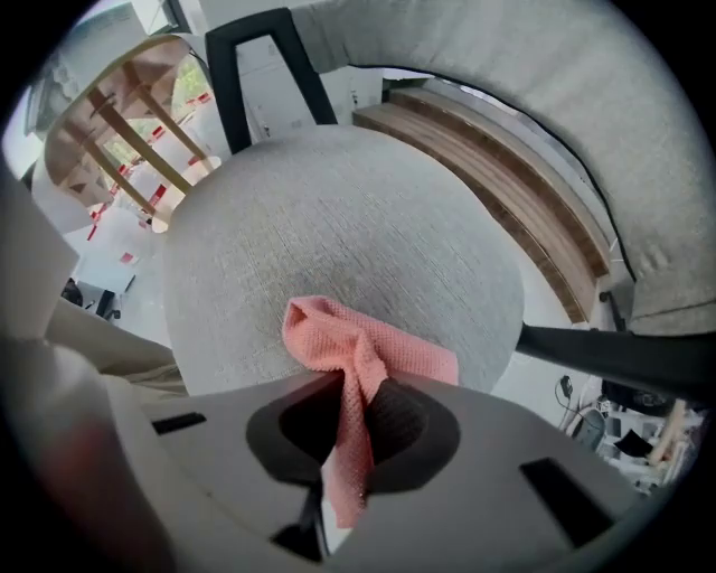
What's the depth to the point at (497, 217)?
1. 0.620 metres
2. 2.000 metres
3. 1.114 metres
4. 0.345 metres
1
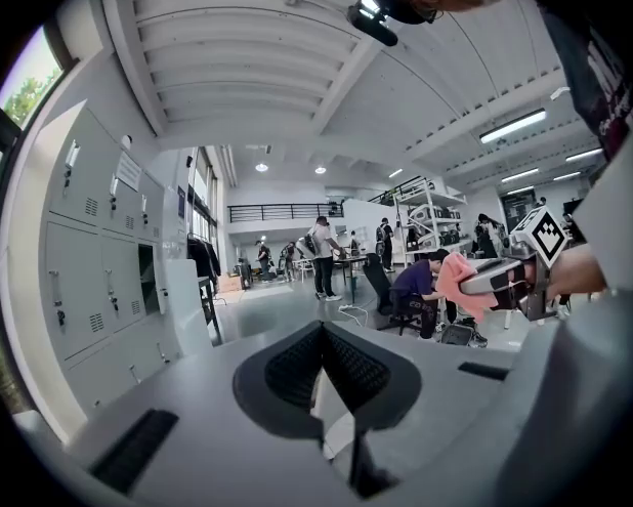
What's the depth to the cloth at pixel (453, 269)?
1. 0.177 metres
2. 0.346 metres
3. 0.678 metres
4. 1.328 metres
1
